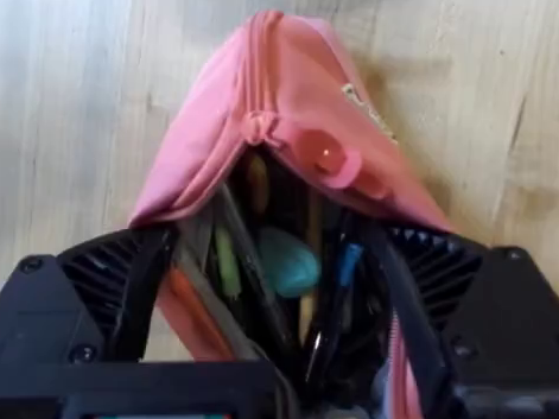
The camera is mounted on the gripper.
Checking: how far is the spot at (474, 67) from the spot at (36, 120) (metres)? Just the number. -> 0.254
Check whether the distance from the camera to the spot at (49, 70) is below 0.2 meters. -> no
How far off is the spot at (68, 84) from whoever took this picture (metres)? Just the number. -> 0.248
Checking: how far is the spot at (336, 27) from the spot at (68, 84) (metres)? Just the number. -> 0.157
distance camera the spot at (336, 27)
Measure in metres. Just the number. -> 0.243
